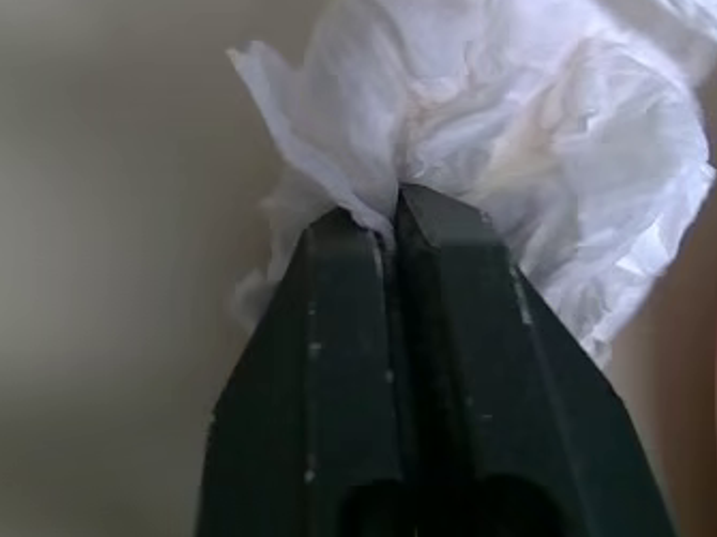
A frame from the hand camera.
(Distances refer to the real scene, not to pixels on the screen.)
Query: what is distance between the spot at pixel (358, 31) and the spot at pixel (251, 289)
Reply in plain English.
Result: Estimated: 3.3cm.
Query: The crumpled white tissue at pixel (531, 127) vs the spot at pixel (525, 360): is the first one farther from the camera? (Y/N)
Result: Y
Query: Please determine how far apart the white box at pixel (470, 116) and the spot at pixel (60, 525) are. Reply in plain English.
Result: I can't spot any white box.
